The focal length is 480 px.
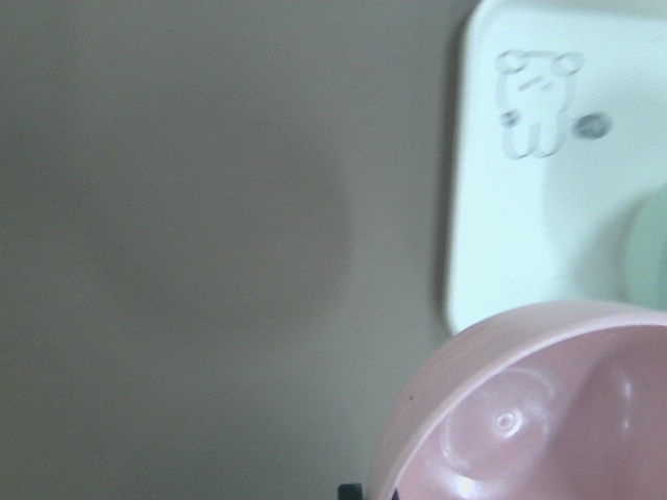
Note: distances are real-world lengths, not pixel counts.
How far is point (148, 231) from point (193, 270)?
28mm

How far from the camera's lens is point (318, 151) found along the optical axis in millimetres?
247

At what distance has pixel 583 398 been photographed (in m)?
0.175

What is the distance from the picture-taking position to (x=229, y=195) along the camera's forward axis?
239mm

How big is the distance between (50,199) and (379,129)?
0.529ft

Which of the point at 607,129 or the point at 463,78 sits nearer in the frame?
the point at 463,78

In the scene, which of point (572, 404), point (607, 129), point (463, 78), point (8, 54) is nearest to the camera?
point (572, 404)

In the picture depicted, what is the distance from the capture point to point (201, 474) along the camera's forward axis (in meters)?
0.256

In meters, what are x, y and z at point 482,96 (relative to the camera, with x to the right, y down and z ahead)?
(0.080, -0.085, 0.263)

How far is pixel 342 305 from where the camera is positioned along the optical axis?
0.262 metres

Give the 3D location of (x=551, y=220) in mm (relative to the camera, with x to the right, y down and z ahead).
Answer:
(128, -19, 285)

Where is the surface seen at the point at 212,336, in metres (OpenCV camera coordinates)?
(-0.062, 0.043, 0.247)

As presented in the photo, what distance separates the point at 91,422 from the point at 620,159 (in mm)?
327

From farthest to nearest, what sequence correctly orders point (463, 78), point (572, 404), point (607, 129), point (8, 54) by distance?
point (607, 129) > point (463, 78) > point (8, 54) > point (572, 404)

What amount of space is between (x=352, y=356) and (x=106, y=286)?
131 millimetres

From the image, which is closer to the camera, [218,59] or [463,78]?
[218,59]

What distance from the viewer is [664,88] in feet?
0.950

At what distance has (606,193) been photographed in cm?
29.1

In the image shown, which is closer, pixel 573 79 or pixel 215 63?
pixel 215 63

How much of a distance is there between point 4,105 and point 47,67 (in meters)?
0.025

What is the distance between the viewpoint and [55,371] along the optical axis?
0.231 m

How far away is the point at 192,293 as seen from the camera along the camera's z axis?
24.2 cm

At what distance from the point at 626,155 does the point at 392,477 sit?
26.0cm
